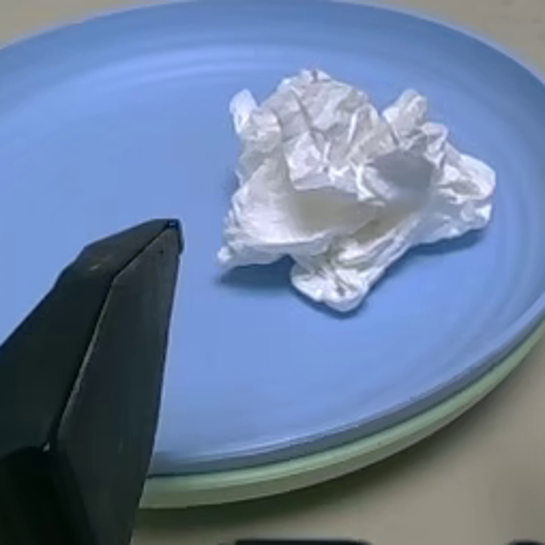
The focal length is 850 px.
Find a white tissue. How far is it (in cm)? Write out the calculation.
Position in the image: (350, 185)
Opposite edges: (236, 171), (486, 224)
Apparent size = sqrt((486 - 236)^2 + (224 - 171)^2) = 256 px
Real size: about 5.9 cm
Distance from the camera = focal length * real size / apparent size = 850 * 5.9 / 256 = 19.6 cm
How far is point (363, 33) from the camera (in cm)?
27.5
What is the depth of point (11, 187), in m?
0.233
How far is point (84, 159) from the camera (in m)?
0.247
